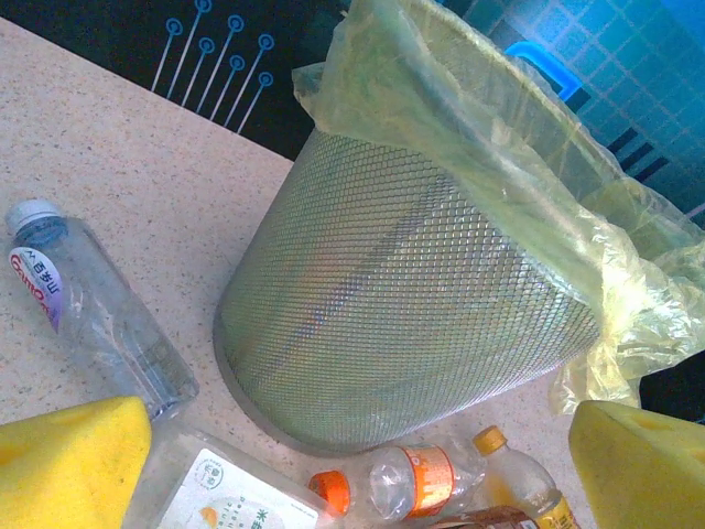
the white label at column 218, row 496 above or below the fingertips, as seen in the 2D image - below
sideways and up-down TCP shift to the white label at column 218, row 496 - left by 81 mm / down by 161 mm
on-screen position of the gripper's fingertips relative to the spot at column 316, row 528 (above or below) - above
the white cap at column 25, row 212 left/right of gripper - left
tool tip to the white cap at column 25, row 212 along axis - 207 mm
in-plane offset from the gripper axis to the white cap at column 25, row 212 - left by 232 mm / down by 29 mm
